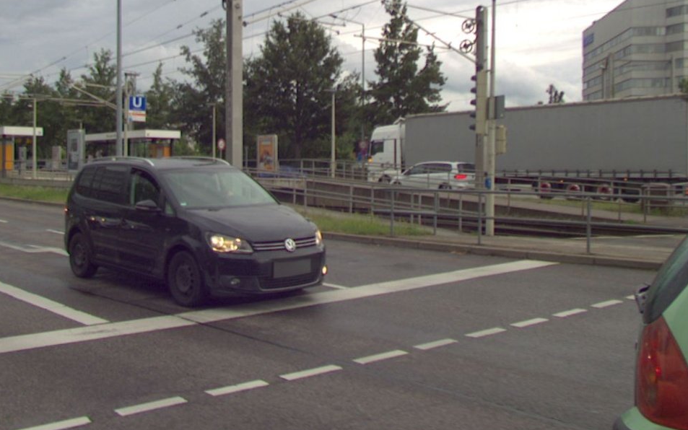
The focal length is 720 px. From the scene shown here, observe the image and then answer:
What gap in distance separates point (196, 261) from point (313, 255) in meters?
1.28

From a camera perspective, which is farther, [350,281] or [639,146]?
[639,146]

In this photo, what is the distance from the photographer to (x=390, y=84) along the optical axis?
4646 centimetres

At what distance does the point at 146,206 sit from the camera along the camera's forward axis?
8050mm

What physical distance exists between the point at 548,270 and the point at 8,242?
10473mm

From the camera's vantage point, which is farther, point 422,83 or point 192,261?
point 422,83

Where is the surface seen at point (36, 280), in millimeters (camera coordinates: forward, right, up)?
(9627, -4254, -895)

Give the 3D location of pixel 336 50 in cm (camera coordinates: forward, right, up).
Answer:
(5443, -65, 1219)

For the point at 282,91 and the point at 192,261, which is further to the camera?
the point at 282,91

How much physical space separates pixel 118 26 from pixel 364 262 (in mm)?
14680

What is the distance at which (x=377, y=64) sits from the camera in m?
48.0

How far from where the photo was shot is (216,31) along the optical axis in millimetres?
65099

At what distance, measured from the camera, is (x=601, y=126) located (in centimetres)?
3013

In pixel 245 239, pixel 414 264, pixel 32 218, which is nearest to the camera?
pixel 245 239

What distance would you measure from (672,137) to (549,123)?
16.3 feet

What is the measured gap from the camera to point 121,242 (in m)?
8.68

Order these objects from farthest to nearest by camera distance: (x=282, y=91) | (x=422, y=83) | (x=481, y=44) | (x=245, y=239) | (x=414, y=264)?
1. (x=282, y=91)
2. (x=422, y=83)
3. (x=481, y=44)
4. (x=414, y=264)
5. (x=245, y=239)

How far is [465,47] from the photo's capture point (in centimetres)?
2905

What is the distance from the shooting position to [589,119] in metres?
30.4

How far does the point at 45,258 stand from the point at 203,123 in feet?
179

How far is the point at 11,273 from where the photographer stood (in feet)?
33.7

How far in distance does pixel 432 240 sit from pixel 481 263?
277cm

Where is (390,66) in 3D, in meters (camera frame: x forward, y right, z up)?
(46.95, 3.01, 9.39)
